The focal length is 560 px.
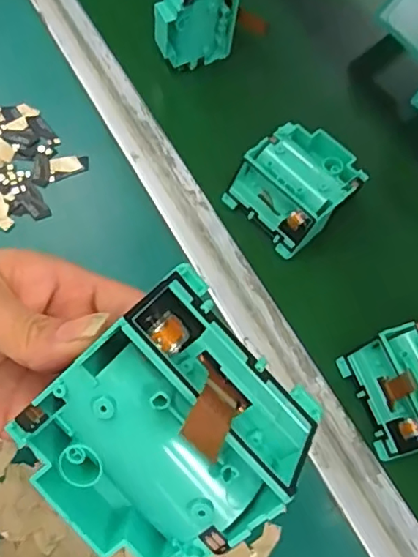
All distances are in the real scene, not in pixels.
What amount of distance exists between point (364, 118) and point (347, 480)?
0.985 feet

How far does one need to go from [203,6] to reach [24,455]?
360 millimetres

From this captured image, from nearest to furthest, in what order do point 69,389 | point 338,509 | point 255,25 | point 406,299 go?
point 69,389
point 338,509
point 406,299
point 255,25

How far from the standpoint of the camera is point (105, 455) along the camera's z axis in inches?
6.71

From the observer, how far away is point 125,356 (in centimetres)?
17.0

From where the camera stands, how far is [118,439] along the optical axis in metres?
0.166

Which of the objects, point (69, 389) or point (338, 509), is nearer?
point (69, 389)

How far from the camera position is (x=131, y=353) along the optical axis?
0.560ft

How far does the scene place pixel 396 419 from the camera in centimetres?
36.5

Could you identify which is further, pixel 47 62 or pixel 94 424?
pixel 47 62

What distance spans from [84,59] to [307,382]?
331 millimetres

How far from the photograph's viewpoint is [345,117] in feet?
1.622

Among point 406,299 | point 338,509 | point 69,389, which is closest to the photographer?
point 69,389

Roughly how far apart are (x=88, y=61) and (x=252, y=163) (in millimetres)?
185

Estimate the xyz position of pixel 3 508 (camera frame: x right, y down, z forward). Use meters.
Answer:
(-0.129, 0.144, 0.330)

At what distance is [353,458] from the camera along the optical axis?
363mm

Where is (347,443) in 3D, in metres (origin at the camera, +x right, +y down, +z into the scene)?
(0.087, 0.108, 0.368)

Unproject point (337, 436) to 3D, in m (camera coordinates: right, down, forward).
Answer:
(0.081, 0.104, 0.369)

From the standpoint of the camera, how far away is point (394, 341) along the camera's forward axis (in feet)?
1.212

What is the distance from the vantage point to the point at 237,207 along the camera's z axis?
43.9 cm

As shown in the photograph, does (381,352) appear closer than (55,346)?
No

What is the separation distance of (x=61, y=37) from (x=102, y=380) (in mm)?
422

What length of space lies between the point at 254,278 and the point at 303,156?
0.098 m
